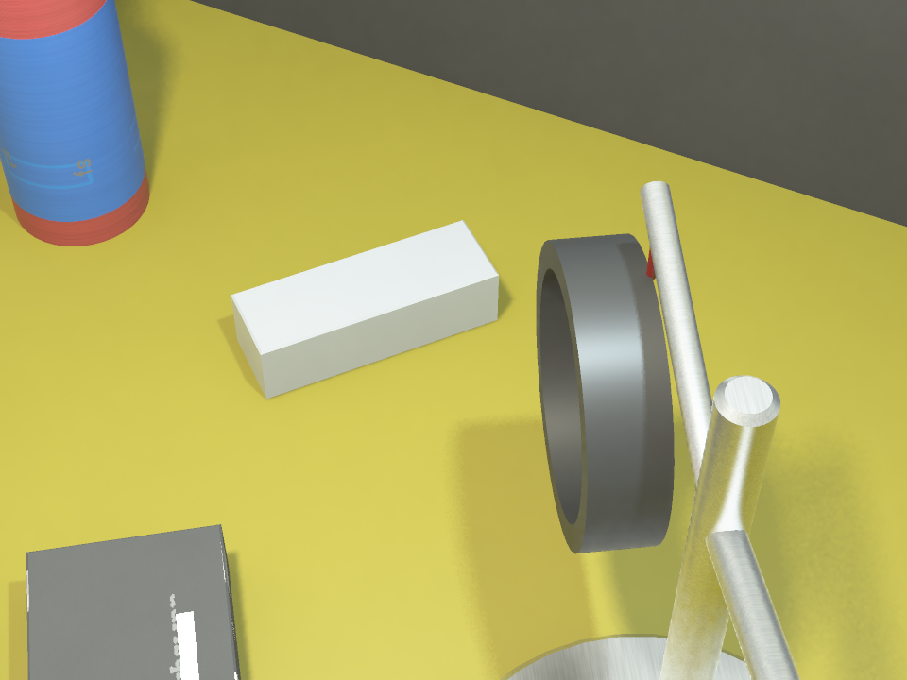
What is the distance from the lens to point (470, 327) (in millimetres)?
681

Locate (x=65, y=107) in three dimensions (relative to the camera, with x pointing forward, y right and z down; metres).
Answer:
(0.655, -0.151, -0.091)

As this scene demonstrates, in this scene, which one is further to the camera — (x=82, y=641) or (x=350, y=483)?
(x=350, y=483)

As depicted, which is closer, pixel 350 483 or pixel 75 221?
pixel 350 483

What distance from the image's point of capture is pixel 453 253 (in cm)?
67.1

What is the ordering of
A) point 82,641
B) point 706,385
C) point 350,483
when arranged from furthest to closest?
point 350,483
point 82,641
point 706,385

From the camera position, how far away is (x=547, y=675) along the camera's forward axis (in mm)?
565

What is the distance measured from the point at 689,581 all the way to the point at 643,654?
0.166 m

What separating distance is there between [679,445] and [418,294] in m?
0.117

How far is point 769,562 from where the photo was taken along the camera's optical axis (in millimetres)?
611

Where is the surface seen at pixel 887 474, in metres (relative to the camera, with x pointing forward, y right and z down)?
(0.636, 0.164, 0.051)

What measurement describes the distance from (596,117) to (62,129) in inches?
9.38

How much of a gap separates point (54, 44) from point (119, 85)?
1.71 inches

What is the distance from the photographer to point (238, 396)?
66.0 cm

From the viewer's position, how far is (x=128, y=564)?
22.68 inches

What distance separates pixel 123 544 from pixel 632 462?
0.686ft

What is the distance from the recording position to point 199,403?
0.658 m

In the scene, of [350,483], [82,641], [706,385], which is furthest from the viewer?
[350,483]

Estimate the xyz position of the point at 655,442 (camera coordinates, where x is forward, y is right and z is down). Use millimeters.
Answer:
(454, 54, 28)

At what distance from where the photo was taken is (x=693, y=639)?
0.428 meters

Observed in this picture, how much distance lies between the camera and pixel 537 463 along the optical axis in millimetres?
639

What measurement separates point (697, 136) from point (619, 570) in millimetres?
221
